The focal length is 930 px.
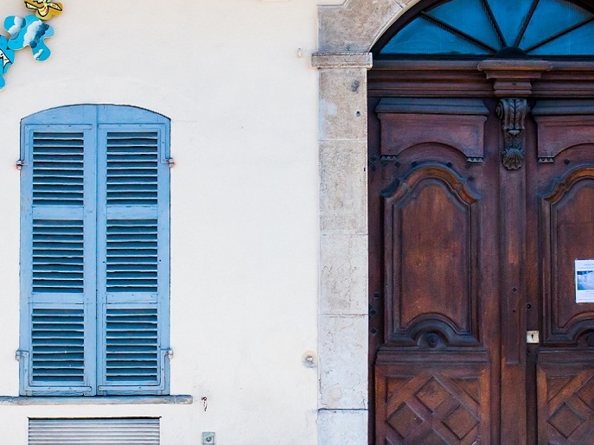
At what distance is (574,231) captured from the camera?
19.3ft

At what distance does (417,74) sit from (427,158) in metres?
0.54

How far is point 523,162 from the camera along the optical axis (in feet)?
19.3

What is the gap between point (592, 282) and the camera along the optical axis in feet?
19.3

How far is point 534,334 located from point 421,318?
0.73 metres

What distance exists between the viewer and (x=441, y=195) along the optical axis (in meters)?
5.86

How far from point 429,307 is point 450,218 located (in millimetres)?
579

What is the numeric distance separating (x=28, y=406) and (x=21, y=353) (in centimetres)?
32

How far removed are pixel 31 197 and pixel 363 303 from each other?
2116mm

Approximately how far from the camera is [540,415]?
19.2 ft

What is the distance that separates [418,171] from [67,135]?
7.13ft

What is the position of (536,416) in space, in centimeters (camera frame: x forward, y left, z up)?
(585, -152, -123)

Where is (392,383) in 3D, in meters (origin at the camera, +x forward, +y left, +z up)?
(5.82, -0.60, -1.01)

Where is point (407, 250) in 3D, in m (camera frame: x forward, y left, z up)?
(5.86, -0.70, -0.17)

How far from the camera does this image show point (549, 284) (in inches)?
232

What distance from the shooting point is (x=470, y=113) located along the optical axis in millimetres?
5874

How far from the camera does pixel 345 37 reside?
5.65 meters

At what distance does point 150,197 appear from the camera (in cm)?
566
